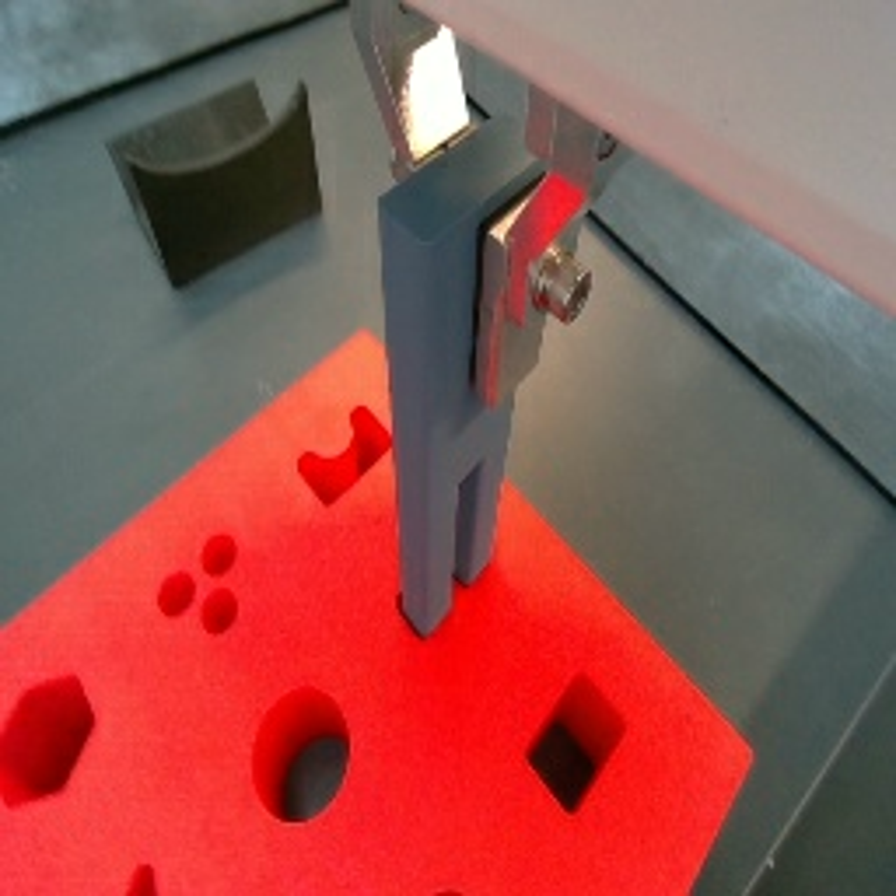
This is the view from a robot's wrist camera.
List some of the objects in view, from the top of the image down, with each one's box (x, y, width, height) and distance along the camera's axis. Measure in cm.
dark gray curved block: [108, 80, 214, 207], 36.0 cm
red board with holes: [0, 336, 749, 560], 20.8 cm

